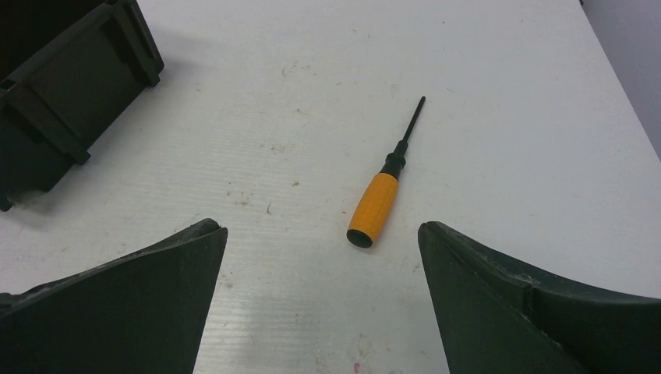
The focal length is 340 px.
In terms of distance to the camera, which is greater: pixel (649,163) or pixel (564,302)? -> Pixel (649,163).
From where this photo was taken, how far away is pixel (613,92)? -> 13.1 inches.
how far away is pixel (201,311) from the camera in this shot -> 4.9 inches.
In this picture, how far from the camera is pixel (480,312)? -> 3.7 inches.
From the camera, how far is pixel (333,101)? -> 12.0 inches.
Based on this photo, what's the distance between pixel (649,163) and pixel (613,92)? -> 3.4 inches.
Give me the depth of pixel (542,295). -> 2.8 inches.
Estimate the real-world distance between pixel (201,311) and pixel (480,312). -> 3.8 inches.
